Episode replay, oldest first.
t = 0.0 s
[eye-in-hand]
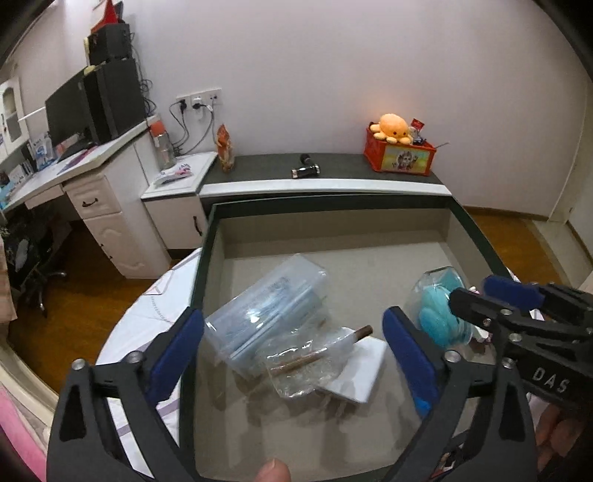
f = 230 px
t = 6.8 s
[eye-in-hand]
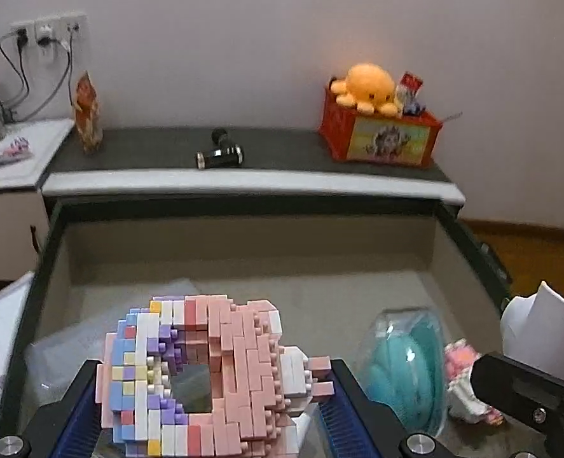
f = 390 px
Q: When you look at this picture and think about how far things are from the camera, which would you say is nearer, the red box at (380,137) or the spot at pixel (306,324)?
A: The spot at pixel (306,324).
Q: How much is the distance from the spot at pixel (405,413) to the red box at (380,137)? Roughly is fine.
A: About 103 centimeters.
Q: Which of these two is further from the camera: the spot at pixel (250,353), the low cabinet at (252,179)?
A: The low cabinet at (252,179).
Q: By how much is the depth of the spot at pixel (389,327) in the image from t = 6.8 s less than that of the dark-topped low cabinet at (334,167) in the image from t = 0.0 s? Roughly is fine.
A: 83 centimeters.
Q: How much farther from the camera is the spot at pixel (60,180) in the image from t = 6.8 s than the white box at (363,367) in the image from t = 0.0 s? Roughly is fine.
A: 74 centimeters.
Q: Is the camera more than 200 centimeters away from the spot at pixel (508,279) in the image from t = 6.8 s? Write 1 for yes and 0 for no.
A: 0
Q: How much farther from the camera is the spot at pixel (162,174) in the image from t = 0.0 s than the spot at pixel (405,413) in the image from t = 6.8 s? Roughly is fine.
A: 81 centimeters.
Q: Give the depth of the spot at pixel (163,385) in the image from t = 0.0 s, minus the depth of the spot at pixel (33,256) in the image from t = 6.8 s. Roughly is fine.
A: -88 centimeters.
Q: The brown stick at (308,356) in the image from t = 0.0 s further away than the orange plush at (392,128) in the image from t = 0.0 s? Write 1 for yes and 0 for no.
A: 0
